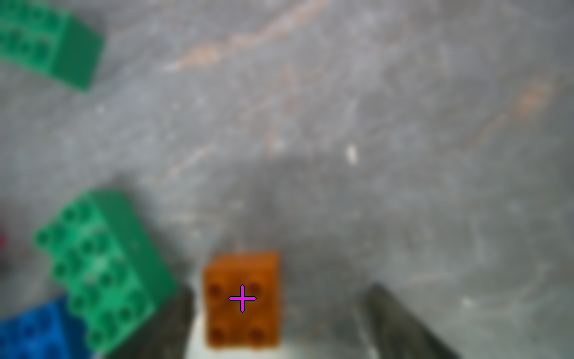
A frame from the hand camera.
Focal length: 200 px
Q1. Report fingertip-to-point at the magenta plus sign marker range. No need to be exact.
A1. 21 mm

